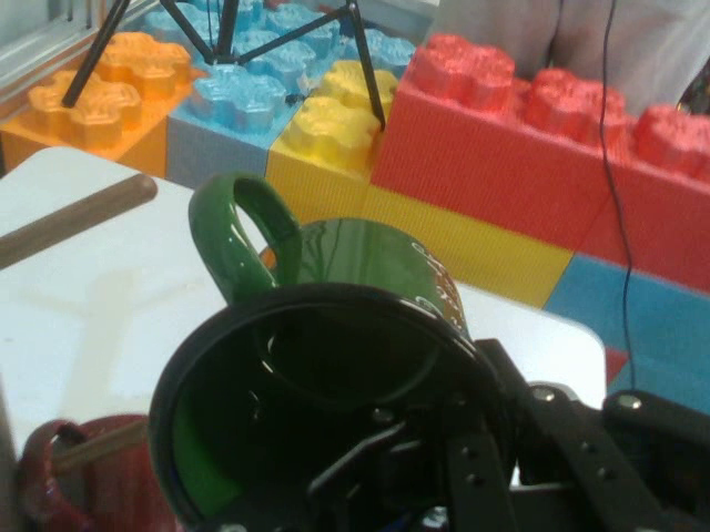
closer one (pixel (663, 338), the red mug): The red mug
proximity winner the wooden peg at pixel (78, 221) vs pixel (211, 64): The wooden peg at pixel (78, 221)
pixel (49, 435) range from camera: 289 mm
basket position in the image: Not visible
